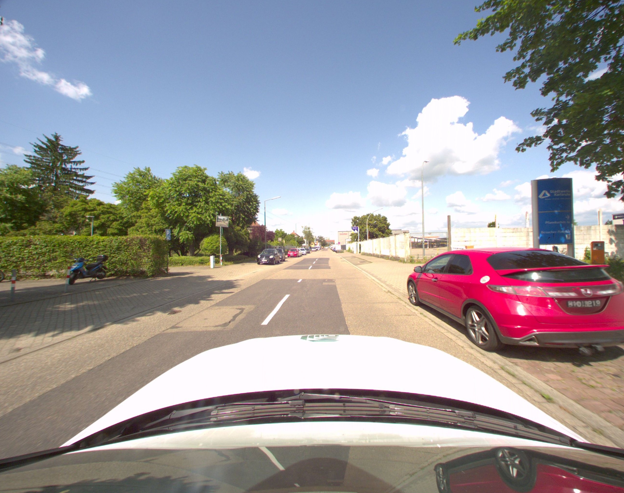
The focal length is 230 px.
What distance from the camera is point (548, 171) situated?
5.54 meters

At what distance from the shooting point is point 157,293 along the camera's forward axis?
28.0ft

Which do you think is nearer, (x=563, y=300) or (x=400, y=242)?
(x=563, y=300)

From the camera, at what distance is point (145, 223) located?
70.0 feet

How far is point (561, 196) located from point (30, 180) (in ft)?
123

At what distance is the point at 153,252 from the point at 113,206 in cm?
1957

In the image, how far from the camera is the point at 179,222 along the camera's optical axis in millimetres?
22051

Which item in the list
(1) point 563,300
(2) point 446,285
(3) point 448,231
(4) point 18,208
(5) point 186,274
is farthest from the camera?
(4) point 18,208

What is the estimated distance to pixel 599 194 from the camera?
22.2 ft

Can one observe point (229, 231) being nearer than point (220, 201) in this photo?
No

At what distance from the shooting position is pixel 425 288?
5251mm

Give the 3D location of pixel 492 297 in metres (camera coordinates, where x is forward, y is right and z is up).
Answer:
(3.20, 2.49, -0.69)

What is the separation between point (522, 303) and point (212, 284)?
10304 millimetres

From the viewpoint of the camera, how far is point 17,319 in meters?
5.48

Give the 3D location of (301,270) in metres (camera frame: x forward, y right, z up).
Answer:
(15.79, -0.67, -1.57)

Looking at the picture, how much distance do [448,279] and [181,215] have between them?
22311 millimetres

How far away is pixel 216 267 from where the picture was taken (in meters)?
18.5

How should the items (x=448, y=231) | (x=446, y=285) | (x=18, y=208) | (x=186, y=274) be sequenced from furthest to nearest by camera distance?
(x=18, y=208), (x=448, y=231), (x=186, y=274), (x=446, y=285)

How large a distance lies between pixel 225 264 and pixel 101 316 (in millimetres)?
15267

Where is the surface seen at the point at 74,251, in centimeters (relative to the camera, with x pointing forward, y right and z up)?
(1308, -1296, -24)

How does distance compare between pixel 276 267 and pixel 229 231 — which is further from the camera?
pixel 229 231

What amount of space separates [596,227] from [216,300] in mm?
23546

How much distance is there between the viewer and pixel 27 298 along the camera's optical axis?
747cm
